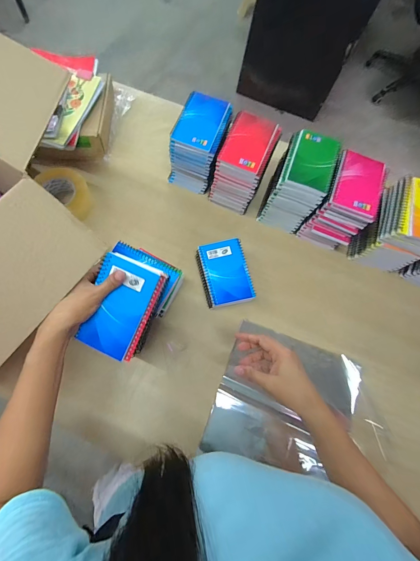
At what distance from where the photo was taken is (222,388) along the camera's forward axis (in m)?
0.586

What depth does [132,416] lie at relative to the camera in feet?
1.821

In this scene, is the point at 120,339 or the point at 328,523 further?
the point at 120,339

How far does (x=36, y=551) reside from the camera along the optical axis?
16.9 centimetres

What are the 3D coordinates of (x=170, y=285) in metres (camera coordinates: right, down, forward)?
(-0.075, 0.009, 0.513)

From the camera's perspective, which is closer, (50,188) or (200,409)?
(200,409)

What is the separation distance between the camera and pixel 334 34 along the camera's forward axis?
1766mm

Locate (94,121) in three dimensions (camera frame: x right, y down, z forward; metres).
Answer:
(-0.286, -0.389, 0.665)

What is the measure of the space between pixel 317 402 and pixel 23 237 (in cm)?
43.7

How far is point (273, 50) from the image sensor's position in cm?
199.3

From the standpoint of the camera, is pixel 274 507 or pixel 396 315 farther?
pixel 396 315

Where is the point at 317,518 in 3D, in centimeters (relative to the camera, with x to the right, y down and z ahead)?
(8.2, 18.4, 23.7)

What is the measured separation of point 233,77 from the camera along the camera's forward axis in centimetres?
225.8

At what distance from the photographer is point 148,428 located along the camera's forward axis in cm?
55.6

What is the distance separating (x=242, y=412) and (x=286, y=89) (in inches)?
94.58

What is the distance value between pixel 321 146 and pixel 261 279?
0.991ft

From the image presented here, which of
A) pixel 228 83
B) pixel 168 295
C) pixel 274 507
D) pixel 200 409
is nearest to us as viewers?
pixel 274 507

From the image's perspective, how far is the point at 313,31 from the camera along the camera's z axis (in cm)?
181.6

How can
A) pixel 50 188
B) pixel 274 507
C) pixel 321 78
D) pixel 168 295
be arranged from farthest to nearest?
1. pixel 321 78
2. pixel 50 188
3. pixel 168 295
4. pixel 274 507

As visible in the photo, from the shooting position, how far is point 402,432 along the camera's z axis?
63.5 centimetres

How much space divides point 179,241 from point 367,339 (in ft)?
1.589

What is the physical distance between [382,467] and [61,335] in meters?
0.627

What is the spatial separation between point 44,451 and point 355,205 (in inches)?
25.15
